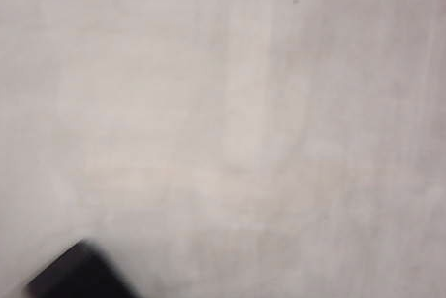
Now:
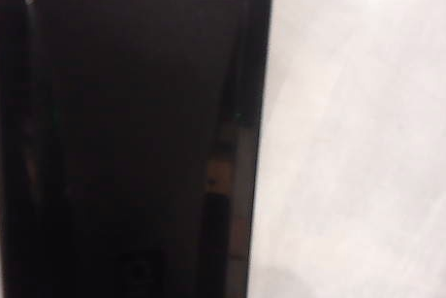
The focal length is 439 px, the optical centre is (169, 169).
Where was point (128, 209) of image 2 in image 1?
[84, 294]
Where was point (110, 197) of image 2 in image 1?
[77, 293]
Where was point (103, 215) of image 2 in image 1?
out of view
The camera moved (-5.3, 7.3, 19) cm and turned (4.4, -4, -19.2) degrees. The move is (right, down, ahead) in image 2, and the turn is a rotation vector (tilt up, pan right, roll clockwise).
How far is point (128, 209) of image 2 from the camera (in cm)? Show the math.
Match in image 1: (84, 294)
Lens distortion: small
Without the rotation = (84, 294) rotated by (-4.4, 4, 19.2) degrees = (71, 298)
Parallax in y = 298 - 209 = 89 px
Pixels from centre = 298 - 169 = 129 px
Depth = (focal length * move down - pixels from centre * move ahead) / parallax = (439 * 7.3 - 129 * 19) / 89 = (3204.7 - 2451) / 89 = 753.7 / 89 = 8.5 cm
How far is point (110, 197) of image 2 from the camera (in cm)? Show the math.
Match in image 1: (77, 293)
Lens distortion: small
Without the rotation = (77, 293) rotated by (-4.4, 4, 19.2) degrees = (65, 295)
Parallax in y = 295 - 197 = 98 px
Pixels from centre = 295 - 169 = 126 px
Depth = (focal length * move down - pixels from centre * move ahead) / parallax = (439 * 7.3 - 126 * 19) / 98 = (3204.7 - 2394) / 98 = 810.7 / 98 = 8.3 cm
